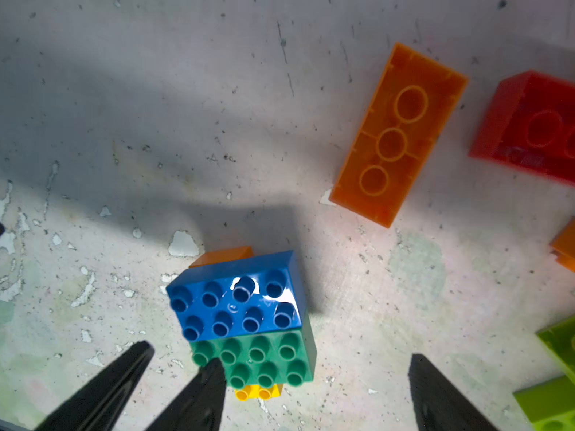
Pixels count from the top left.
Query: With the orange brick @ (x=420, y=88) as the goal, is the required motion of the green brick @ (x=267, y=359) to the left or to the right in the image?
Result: right
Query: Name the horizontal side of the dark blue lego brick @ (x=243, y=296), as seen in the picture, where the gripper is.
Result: right
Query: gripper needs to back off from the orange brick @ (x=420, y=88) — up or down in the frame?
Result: down
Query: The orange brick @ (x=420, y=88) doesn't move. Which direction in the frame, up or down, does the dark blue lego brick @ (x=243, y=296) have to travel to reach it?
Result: up
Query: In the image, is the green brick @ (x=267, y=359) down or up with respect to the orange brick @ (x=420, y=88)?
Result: down
